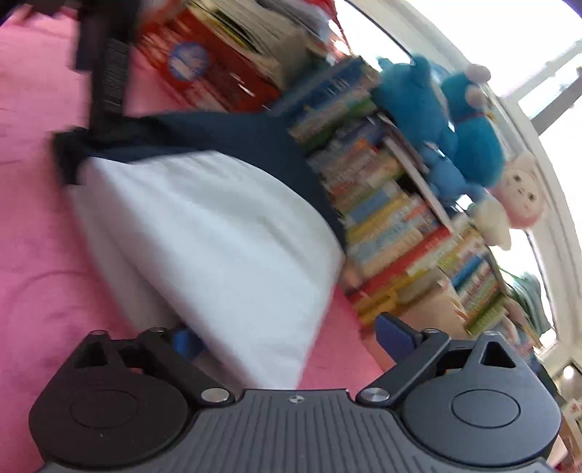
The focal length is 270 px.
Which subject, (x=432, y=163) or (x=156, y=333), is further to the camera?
(x=432, y=163)

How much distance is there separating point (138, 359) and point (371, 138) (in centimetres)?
47.3

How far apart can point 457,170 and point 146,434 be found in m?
0.567

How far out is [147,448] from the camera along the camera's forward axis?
34 mm

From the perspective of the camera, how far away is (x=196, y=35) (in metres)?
0.359

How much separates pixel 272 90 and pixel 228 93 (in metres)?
0.078

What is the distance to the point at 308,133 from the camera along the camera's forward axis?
0.425 metres

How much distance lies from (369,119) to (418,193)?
0.542 feet

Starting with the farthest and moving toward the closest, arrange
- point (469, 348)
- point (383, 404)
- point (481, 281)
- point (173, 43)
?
point (481, 281), point (173, 43), point (469, 348), point (383, 404)

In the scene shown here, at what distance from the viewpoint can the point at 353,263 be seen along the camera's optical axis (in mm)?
481

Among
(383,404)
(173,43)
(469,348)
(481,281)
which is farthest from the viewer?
(481,281)

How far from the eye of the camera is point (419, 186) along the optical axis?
18.01 inches

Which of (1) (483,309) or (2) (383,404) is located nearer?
(2) (383,404)

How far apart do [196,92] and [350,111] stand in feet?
0.907

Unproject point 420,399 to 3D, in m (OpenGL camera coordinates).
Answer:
(0.029, -0.035, -0.052)

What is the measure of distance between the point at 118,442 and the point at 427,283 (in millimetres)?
496

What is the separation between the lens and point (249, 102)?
1.343ft

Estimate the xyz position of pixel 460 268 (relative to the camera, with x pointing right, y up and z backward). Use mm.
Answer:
(354, -38, -515)

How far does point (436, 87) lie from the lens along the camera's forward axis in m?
0.389

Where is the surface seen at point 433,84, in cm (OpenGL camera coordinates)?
(24.9, 30.9, -38.4)

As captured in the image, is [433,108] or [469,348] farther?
[433,108]

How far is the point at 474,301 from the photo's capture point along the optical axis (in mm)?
525

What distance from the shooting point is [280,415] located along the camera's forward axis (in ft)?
0.164
